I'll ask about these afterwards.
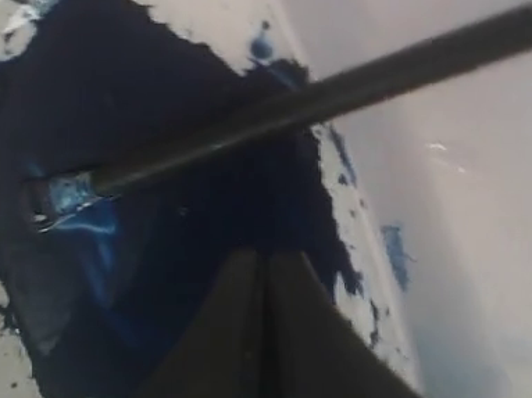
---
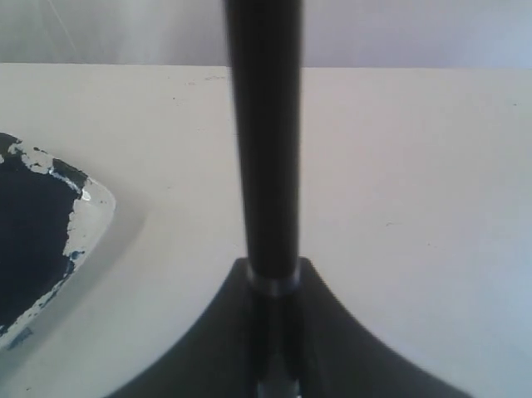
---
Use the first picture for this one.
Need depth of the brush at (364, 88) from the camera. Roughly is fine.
approx. 21cm
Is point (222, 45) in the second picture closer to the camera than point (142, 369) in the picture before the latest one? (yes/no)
no
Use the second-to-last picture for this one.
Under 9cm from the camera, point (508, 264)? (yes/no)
no
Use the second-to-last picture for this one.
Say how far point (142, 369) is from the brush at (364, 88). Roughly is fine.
approx. 17cm
